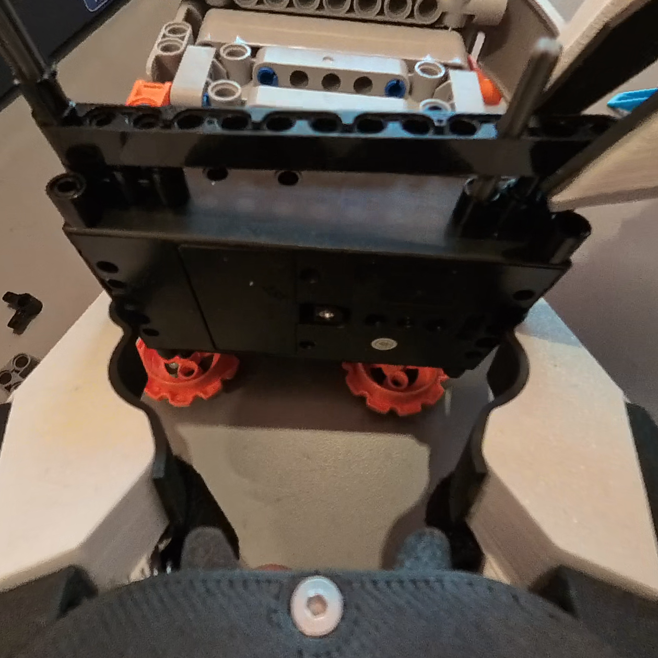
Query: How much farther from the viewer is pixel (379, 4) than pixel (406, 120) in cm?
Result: About 3.3 centimetres.
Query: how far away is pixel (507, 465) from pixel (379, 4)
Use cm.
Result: Best guess: 11.4 centimetres.
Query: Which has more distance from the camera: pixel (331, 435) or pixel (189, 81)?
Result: It's pixel (331, 435).
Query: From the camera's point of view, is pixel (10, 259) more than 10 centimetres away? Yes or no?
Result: yes
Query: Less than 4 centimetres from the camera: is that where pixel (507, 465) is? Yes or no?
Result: no
